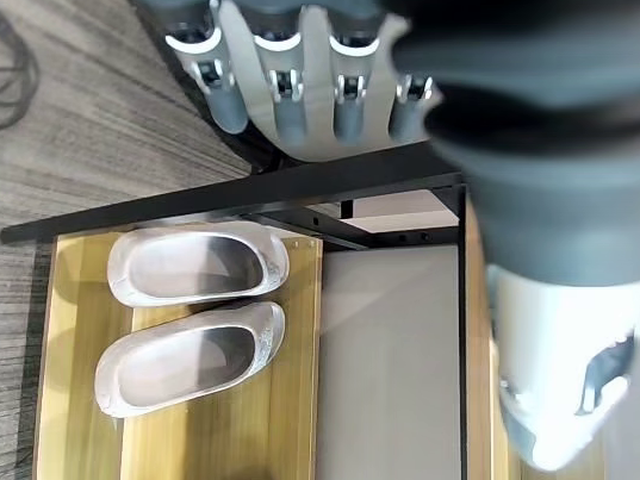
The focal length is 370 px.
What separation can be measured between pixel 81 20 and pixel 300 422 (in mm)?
717

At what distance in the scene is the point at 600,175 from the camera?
55 mm

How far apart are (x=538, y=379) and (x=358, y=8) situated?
0.303ft

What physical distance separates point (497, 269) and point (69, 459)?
596 millimetres

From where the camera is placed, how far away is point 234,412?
0.486m

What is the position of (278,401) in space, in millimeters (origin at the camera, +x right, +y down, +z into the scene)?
(-63, 245, 541)

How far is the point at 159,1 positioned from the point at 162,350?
366 mm

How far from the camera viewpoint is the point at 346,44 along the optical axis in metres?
0.114

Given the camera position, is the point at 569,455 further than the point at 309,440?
No

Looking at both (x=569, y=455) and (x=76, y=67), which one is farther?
(x=76, y=67)

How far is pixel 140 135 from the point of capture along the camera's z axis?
697mm

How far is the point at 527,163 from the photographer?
2.30 inches

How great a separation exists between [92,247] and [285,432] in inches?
14.91

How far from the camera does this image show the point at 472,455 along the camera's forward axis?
0.637 feet

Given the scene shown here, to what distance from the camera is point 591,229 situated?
6.1 centimetres

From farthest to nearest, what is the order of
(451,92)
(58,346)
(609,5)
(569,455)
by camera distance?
1. (58,346)
2. (569,455)
3. (451,92)
4. (609,5)

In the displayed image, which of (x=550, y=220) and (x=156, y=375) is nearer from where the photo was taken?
(x=550, y=220)

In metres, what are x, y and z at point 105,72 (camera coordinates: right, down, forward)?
(-0.356, -0.277, 0.662)

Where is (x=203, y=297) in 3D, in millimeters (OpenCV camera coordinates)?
(-131, 65, 417)

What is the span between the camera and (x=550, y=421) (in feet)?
0.319

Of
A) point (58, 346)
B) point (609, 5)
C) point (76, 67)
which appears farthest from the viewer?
point (76, 67)

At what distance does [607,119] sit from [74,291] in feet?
1.900

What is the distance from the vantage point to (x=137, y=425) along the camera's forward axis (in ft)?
1.251
